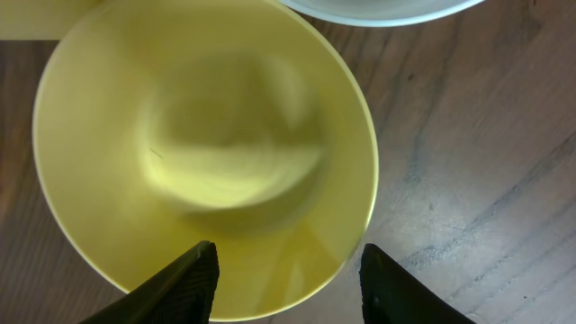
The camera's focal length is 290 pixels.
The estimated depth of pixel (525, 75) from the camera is 5 inches.
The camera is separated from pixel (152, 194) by 6 inches.
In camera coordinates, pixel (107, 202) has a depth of 5 inches.
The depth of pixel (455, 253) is 6 inches.
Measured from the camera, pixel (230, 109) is 5 inches away.
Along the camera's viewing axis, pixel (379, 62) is 5 inches out.
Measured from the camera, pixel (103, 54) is 4 inches away.
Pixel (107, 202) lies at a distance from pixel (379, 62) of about 5 inches.
